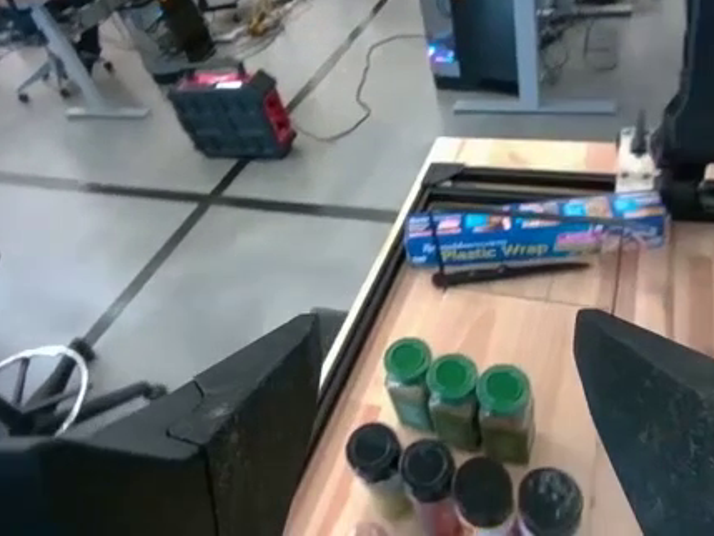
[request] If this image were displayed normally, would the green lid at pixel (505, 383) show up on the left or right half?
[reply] Right
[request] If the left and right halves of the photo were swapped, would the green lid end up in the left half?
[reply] Yes
